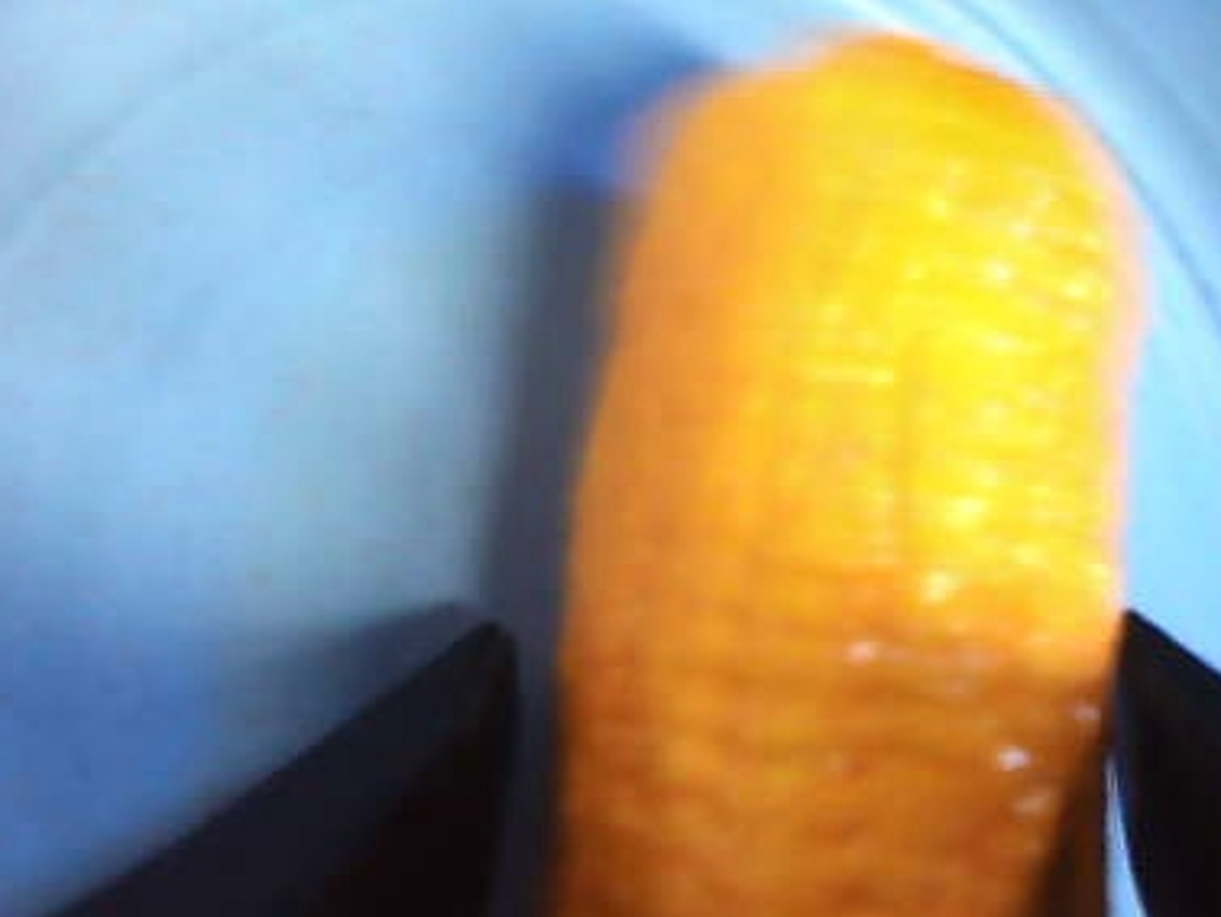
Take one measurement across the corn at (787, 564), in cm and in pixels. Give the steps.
True span ≈ 4.3 cm
Edges: (576, 548), (1118, 591)
Apparent span = √((1118 - 576)² + (591 - 548)²) = 544 px
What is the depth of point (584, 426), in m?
0.138
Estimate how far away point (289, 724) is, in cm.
12.2
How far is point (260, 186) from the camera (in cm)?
12.9
